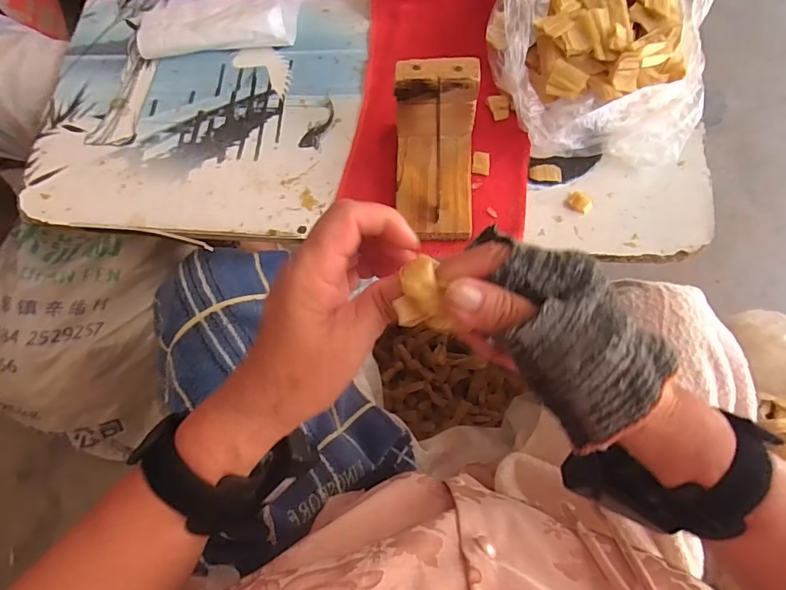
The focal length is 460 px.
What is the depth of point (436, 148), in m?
0.312
